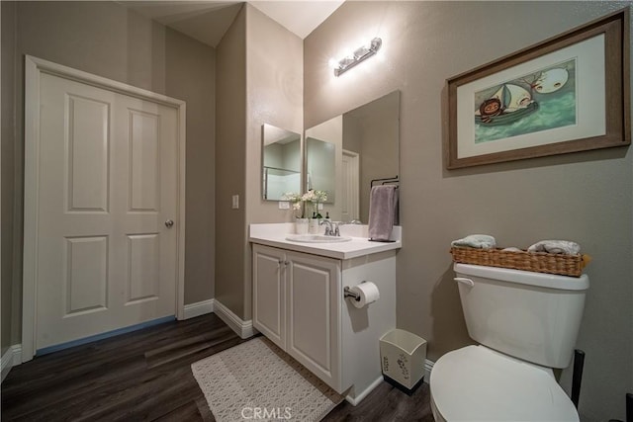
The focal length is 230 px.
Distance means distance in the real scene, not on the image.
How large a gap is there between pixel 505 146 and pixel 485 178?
160mm

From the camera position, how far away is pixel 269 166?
193cm

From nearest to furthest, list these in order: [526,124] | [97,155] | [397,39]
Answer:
[526,124] < [397,39] < [97,155]

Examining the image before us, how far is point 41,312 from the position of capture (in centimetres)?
153

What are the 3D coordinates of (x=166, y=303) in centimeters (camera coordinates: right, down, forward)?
(-133, 83, 202)

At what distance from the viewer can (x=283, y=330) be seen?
1426 millimetres

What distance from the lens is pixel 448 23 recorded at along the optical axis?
4.06 ft

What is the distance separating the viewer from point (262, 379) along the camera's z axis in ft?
4.33

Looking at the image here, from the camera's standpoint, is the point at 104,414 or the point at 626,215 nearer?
the point at 626,215

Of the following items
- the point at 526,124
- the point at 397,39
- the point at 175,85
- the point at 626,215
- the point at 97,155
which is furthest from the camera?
the point at 175,85

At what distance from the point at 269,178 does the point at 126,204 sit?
1180 millimetres

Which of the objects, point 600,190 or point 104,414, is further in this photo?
point 104,414

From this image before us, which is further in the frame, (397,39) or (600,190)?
(397,39)

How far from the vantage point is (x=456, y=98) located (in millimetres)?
1204

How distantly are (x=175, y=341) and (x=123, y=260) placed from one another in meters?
0.78

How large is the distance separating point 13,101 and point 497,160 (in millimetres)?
2811

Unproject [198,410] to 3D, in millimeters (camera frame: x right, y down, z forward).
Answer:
(-582, 985, 1117)

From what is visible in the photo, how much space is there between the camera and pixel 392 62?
1481mm

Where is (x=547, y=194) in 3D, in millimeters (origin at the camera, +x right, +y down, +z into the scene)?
(975, -71, 957)

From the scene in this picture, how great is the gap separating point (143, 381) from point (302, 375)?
913 mm

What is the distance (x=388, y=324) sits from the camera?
137 centimetres

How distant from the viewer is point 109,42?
5.76ft

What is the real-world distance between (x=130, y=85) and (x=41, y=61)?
18.1 inches
